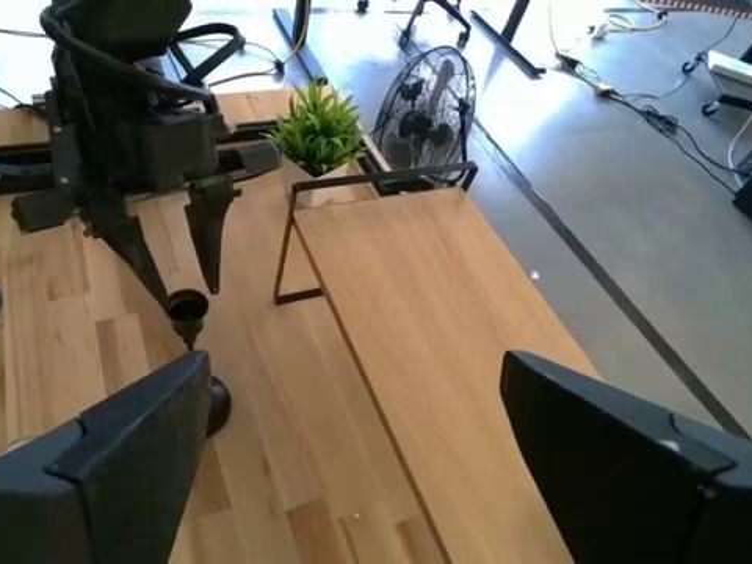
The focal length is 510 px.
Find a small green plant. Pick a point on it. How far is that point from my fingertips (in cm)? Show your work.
Where the fingertips would meet: at (367, 368), depth ≈ 10.9 cm
Small green plant: at (317, 138), depth ≈ 61.3 cm
Forward = object depth - fingertip depth = 61.3 - 10.9 = 50.4 cm
Right of the fingertips ≈ -1.2 cm
Down from the fingertips ≈ -19.2 cm
Distance = √(forward² + right² + down²) = √(50.4² + (-1.2)² + (-19.2)²) = 53.9 cm
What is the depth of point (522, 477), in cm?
35.9
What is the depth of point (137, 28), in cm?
26.1
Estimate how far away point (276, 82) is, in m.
2.441
